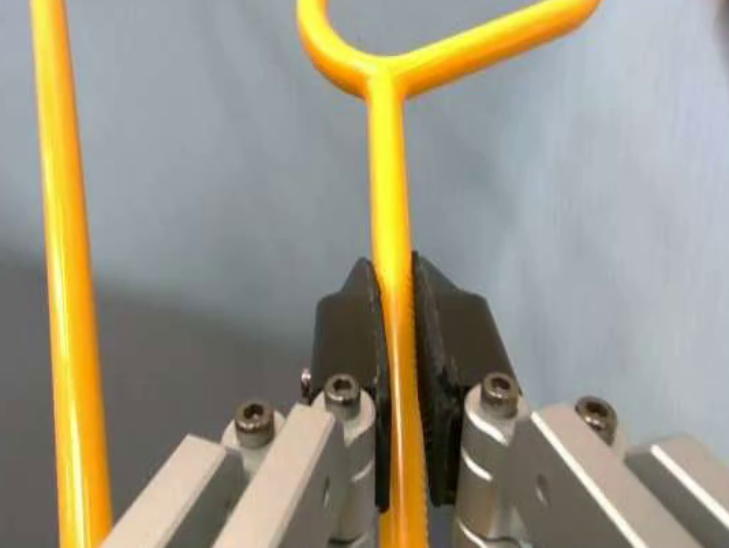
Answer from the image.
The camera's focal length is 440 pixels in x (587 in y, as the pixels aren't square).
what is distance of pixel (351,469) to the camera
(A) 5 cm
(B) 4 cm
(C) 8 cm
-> C
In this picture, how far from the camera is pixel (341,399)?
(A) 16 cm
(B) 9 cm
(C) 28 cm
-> B
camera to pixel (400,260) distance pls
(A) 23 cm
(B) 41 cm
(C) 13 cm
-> C
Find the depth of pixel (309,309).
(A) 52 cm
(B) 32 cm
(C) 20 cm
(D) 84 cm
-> A
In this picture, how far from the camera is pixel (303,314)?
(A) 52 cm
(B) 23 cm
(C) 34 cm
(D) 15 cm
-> A
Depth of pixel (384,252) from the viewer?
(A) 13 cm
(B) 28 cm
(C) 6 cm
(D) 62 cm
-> A
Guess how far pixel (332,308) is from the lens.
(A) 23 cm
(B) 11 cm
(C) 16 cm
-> B
